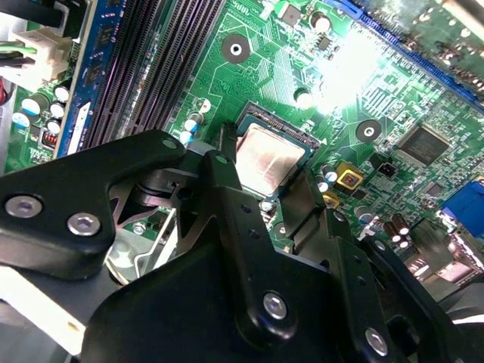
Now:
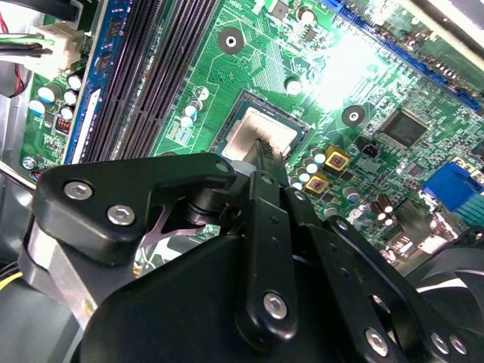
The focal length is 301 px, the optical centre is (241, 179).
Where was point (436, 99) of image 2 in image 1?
[461, 114]
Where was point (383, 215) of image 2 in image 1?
[398, 237]
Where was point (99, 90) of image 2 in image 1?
[89, 103]
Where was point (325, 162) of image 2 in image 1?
[337, 180]
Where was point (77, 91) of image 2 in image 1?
[64, 104]
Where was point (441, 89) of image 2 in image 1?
[466, 103]
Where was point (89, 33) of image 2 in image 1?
[78, 40]
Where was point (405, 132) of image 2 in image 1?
[425, 149]
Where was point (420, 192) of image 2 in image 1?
[439, 212]
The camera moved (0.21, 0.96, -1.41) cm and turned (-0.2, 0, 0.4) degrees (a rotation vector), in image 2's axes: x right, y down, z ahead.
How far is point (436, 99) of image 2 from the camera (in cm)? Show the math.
Match in image 1: (461, 114)
Lens distortion: small
Without the rotation = (461, 114) rotated by (0.2, 0, -0.4) degrees = (461, 111)
Disparity in x = 461 − 436 = 25 px
Pixels from centre = 461 − 241 = 220 px
Depth = (focal length × move right − pixels from centre × move ahead) ÷ disparity = (301 × 0.21 − 220 × (-1.41)) ÷ 25 = (63.21 − (-310.2)) ÷ 25 = 373.41 ÷ 25 = 14.9 cm
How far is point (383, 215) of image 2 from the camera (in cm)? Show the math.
Match in image 1: (398, 237)
Lens distortion: small
Without the rotation = (398, 237) rotated by (0.2, 0, -0.4) degrees = (398, 235)
Disparity in y = 235 − 215 = 20 px
Pixels from centre = 235 − 179 = 56 px
Depth = (focal length × move down − pixels from centre × move ahead) ÷ disparity = (301 × 0.96 − 56 × (-1.41)) ÷ 20 = (288.96 − (-78.96)) ÷ 20 = 367.92 ÷ 20 = 18.4 cm
